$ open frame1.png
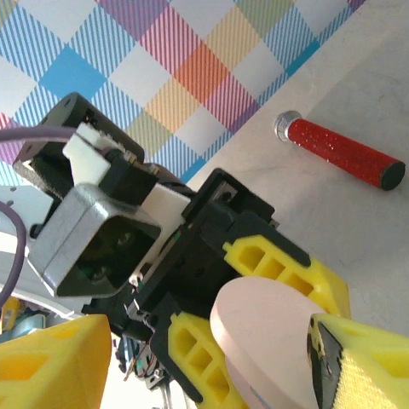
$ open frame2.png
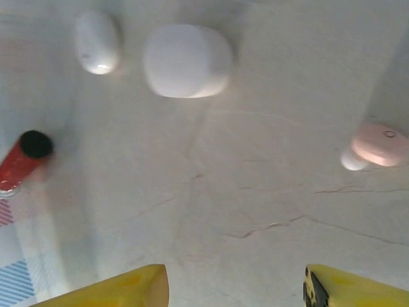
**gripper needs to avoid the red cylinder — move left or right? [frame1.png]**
left

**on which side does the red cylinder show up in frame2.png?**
left

